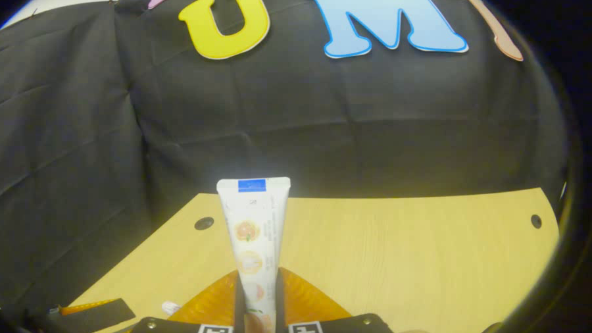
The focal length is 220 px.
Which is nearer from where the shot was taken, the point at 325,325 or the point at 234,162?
the point at 325,325

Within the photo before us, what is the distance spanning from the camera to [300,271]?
0.317 m

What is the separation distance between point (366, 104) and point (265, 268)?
47.8 centimetres

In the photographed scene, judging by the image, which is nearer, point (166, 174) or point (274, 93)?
point (274, 93)

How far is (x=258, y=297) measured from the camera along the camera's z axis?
0.367 ft

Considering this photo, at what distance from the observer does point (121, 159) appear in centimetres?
70.6

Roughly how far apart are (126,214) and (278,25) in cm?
103.7

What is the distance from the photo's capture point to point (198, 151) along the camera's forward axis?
719mm

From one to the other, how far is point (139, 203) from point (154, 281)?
0.653 meters

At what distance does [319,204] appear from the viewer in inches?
20.24

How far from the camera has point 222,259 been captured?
0.373 metres

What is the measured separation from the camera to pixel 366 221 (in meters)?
0.419

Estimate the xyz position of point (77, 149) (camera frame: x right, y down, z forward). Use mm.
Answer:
(-884, -104, 518)

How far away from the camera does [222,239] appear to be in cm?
43.7

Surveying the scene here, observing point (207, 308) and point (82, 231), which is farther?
point (82, 231)

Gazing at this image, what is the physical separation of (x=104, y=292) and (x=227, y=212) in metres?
0.530

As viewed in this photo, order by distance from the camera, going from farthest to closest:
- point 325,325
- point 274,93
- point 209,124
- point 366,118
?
point 209,124, point 274,93, point 366,118, point 325,325

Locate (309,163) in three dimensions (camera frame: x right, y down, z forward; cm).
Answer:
(3.9, -1.0, 59.9)

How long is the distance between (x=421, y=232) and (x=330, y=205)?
23.2 cm

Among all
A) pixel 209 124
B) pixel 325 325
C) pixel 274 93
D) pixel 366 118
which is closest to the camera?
pixel 325 325

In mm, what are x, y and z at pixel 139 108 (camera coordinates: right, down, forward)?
(-688, -317, 739)

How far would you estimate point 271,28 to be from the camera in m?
0.471

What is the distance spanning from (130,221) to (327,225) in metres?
0.886
